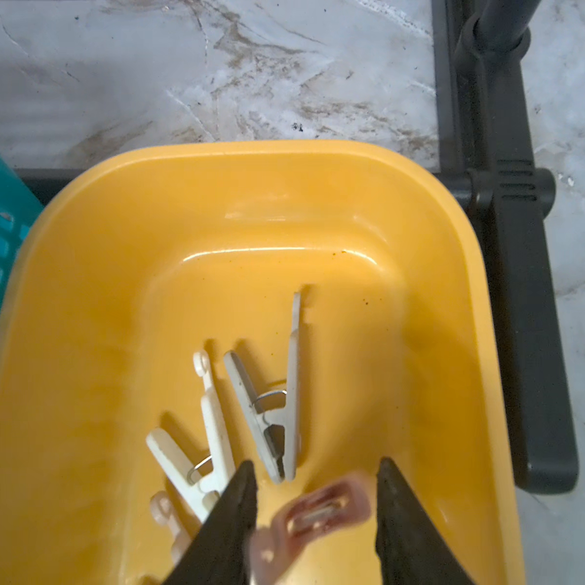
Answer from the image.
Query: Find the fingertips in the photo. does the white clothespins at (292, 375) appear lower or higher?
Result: Higher.
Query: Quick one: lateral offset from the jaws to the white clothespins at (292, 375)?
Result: 0.012 m to the left.
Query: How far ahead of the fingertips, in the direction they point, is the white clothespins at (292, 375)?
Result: 0.056 m.
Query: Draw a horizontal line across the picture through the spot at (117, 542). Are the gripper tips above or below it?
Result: Above.
